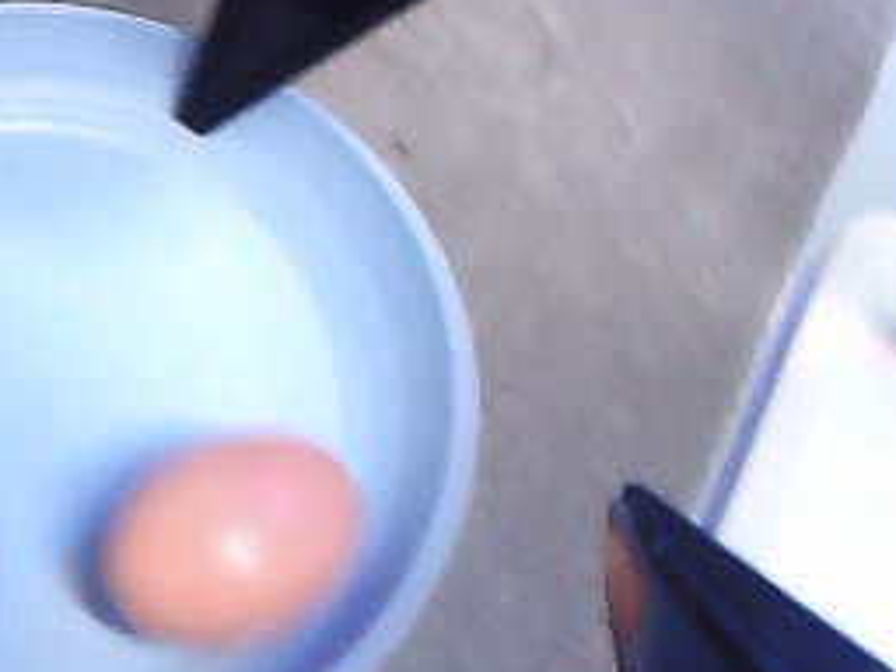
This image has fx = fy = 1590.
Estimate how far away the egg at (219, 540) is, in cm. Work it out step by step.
Real size ≈ 5.7 cm
Edge pixels: (103, 540), (358, 540)
Size in the image = 358 - 103 = 255 px
Distance = focal length · real size / size in the image = 1590 · 5.7 / 255 = 35.5 cm
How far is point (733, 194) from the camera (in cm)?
54.4
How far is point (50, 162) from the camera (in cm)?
40.7
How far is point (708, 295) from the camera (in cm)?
51.5
